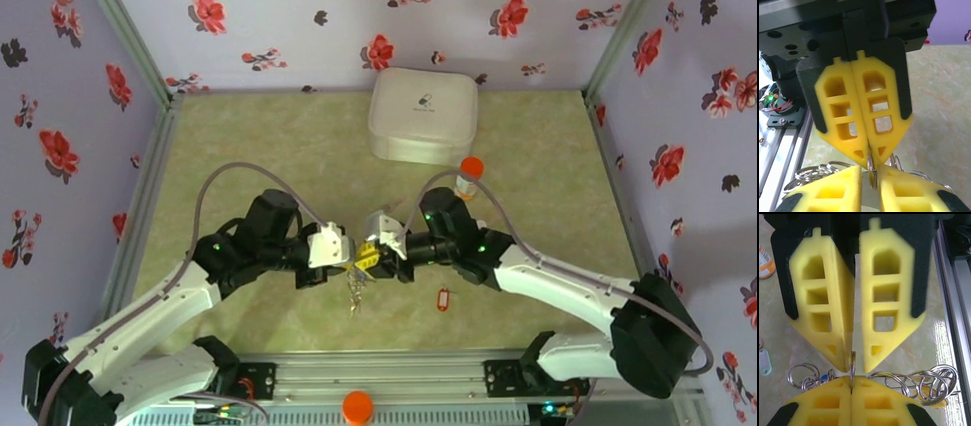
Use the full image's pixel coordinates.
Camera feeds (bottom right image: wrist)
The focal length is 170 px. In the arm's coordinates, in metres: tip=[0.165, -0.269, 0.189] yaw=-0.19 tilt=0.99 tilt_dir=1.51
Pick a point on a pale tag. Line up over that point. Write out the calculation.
Pale tag: pixel (764, 361)
Spot straight below the gripper: (851, 374)
Gap right in the image ≈ -0.193 m
Gap up in the image ≈ 0.054 m
Image right, in the arm's axes = (cos(yaw), sin(yaw)) = (cos(-0.19), sin(-0.19)) = (0.982, -0.189)
Image up, in the arm's axes = (-sin(yaw), cos(yaw)) = (0.189, 0.982)
Move = gap right × image right + gap up × image up = -0.193 × (0.982, -0.189) + 0.054 × (0.189, 0.982) = (-0.179, 0.090) m
New position = tip + move = (0.165, -0.269) + (-0.179, 0.090) = (-0.014, -0.179) m
Distance to move = √((-0.179)² + 0.090²) = 0.200 m
Already lined up (within 0.02 m)? 0.200 ≥ 0.02, so no
